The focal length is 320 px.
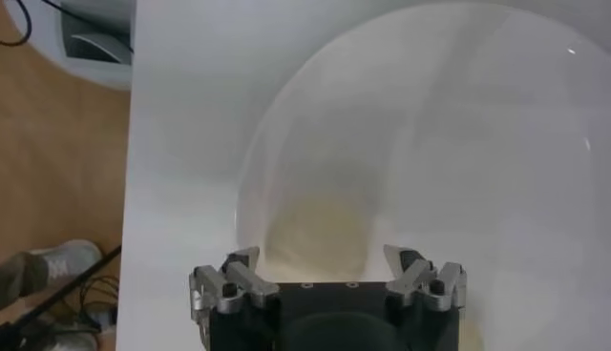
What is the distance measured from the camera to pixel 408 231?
24.7 centimetres

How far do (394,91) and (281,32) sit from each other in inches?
3.81

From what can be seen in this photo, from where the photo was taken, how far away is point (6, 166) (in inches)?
40.61

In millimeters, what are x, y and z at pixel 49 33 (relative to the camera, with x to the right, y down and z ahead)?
(-607, -346, 731)

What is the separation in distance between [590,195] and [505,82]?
108 millimetres

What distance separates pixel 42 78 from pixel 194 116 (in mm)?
1090

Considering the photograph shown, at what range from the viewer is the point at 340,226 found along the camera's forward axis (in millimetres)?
248

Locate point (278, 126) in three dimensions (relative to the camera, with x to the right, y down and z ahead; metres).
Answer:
(-0.022, -0.040, 0.231)

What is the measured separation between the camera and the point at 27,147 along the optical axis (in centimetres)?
102.0

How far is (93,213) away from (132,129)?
38.71 inches

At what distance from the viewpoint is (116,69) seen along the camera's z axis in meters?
0.75

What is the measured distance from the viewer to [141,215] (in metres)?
0.26

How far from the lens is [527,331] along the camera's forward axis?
0.824 ft

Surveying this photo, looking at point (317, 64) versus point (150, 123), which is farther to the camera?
point (150, 123)

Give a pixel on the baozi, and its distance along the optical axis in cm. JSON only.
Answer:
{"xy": [320, 238], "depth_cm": 25.0}

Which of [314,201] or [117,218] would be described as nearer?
[314,201]

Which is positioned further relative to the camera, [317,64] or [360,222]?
[360,222]

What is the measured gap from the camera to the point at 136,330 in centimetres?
27.4
